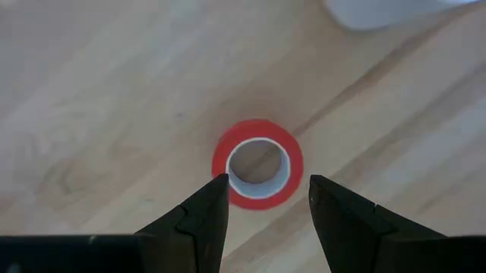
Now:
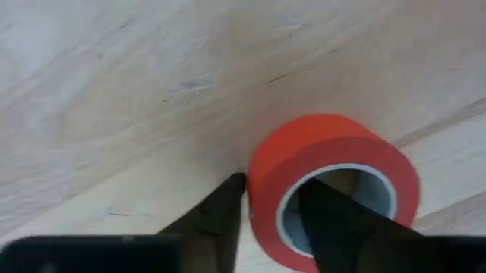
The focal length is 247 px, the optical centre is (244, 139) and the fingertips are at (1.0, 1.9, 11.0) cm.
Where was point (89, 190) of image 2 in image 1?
[132, 186]
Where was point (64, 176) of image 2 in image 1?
[116, 180]
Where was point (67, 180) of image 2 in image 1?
[118, 182]
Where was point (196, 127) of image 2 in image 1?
[185, 136]
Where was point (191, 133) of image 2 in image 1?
[184, 139]
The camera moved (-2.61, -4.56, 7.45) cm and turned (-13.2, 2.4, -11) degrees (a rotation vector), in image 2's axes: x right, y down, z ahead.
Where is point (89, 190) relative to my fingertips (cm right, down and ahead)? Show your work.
In image 1: (132, 186)
Lens distortion: small
Without the rotation = (132, 186) rotated by (13.2, -2.4, 11) degrees = (119, 106)
Disparity in y = 106 − 190 = -84 px
Pixels from centre = 106 − 139 = -33 px
Depth = (focal length × move down − pixels from centre × move ahead) / disparity = (247 × (-4.56) − (-33) × 7.45) / (-84) = (-1126.32 − (-245.85)) / (-84) = -880.47 / (-84) = 10.5 cm
Right of the camera = (x − centre x) × depth / focal length = (89 − 244) × 10.5 / 247 = -6.6 cm
Down from the camera = (y − centre y) × depth / focal length = (190 − 139) × 10.5 / 247 = 2.2 cm
Offset = (right, down, depth) − fingertips = (-6.6, 2.2, 10.5) − (1.0, 1.9, 11.0) = (-7.6, 0.3, -0.5) cm
Is that point where the fingertips would close? no
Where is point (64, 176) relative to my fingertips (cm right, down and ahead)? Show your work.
In image 1: (116, 180)
Lens distortion: small
Without the rotation = (116, 180) rotated by (13.2, -2.4, 11) degrees = (102, 97)
Disparity in y = 97 − 176 = -79 px
Pixels from centre = 97 − 139 = -42 px
Depth = (focal length × move down − pixels from centre × move ahead) / disparity = (247 × (-4.56) − (-42) × 7.45) / (-79) = (-1126.32 − (-312.9)) / (-79) = -813.42 / (-79) = 10.3 cm
Right of the camera = (x − centre x) × depth / focal length = (64 − 244) × 10.3 / 247 = -7.5 cm
Down from the camera = (y − centre y) × depth / focal length = (176 − 139) × 10.3 / 247 = 1.5 cm
Offset = (right, down, depth) − fingertips = (-7.5, 1.5, 10.3) − (1.0, 1.9, 11.0) = (-8.5, -0.4, -0.7) cm
Is that point where the fingertips would close? no
